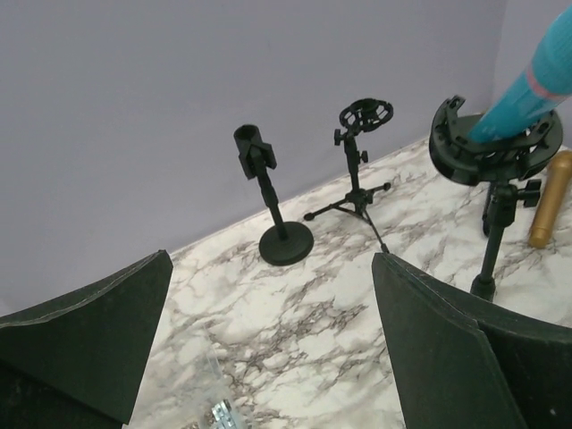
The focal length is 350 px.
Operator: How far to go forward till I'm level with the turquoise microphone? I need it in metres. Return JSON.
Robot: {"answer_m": 0.118}
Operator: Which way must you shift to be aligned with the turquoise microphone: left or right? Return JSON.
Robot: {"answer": "right"}
